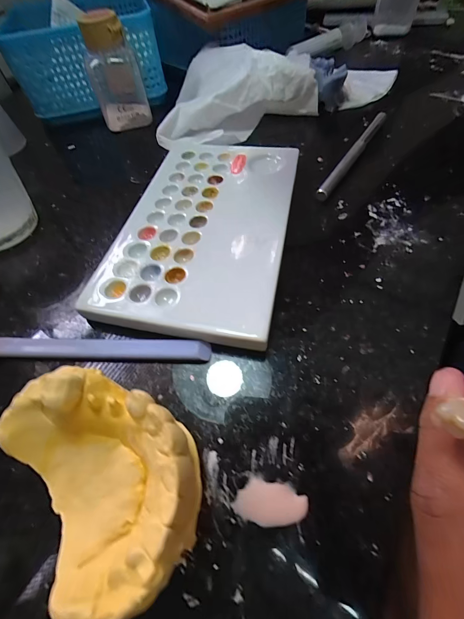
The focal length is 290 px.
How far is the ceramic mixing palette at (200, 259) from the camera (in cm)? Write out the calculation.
Opposite edges: (202, 144), (169, 336)
Actual size: about 11.5 cm
Size in pixels = sqrt((202 - 169)^2 + (336 - 144)^2) = 195 px
Distance from the camera = focal length * actual size / size in pixels = 290 * 11.5 / 195 = 17.1 cm
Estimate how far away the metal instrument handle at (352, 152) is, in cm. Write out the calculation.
Opposite edges: (385, 113), (318, 199)
Actual size: about 7.8 cm
Size in pixels = sqrt((385 - 318)^2 + (199 - 113)^2) = 109 px
Distance from the camera = focal length * actual size / size in pixels = 290 * 7.8 / 109 = 20.8 cm
